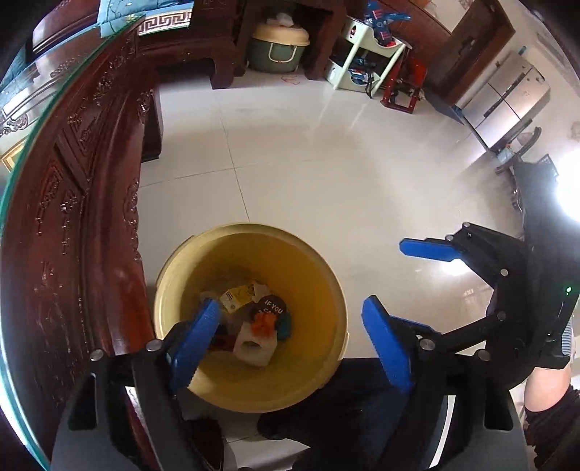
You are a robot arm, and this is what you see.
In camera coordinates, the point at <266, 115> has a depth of 856 millimetres.
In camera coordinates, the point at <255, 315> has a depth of 463 millimetres.
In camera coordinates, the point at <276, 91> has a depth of 955 millimetres.
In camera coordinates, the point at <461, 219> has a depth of 1016 millimetres.
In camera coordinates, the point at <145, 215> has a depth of 552 millimetres.
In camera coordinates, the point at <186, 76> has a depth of 850 millimetres.
